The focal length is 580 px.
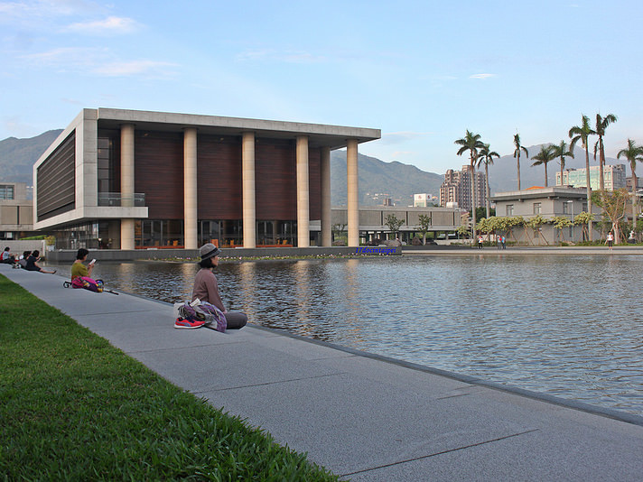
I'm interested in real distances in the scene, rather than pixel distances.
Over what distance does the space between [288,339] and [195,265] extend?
31661 millimetres

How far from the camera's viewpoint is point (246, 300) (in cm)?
1661

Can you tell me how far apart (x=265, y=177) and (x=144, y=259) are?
1888cm

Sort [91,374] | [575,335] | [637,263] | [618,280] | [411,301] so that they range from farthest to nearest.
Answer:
[637,263] → [618,280] → [411,301] → [575,335] → [91,374]

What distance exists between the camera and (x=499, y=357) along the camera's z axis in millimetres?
8289

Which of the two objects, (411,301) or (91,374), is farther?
(411,301)

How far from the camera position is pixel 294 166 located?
67.4 m

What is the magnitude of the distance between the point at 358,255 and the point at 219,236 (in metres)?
16.3

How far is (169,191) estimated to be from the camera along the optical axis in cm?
6123

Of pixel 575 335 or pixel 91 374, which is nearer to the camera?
pixel 91 374

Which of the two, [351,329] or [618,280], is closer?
[351,329]

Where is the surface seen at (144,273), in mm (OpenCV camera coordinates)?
(-9271, 1729, 30339)

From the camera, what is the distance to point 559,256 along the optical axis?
44.9m

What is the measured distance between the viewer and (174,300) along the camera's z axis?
16808 millimetres

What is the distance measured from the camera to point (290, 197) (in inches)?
2644

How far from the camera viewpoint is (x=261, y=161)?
215ft

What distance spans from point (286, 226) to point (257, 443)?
63.0 metres

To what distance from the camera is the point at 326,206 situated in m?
71.1

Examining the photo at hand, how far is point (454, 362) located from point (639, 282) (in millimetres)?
15401

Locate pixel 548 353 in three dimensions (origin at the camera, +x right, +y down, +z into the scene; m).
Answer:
(3.38, 1.67, 8.56)

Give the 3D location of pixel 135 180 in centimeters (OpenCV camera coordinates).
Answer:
(-1923, -622, 5987)

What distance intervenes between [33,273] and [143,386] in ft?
90.4

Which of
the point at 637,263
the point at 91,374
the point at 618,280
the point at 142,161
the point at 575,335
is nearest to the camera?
the point at 91,374
